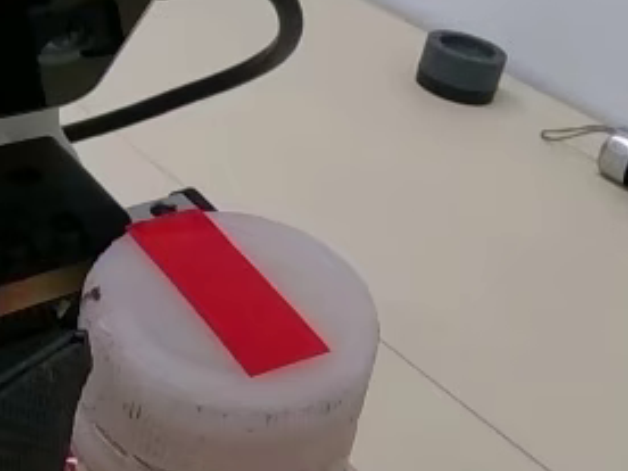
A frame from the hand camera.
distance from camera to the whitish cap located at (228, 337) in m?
Around 0.122 m.
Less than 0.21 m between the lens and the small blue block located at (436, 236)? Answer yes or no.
Not in this picture.
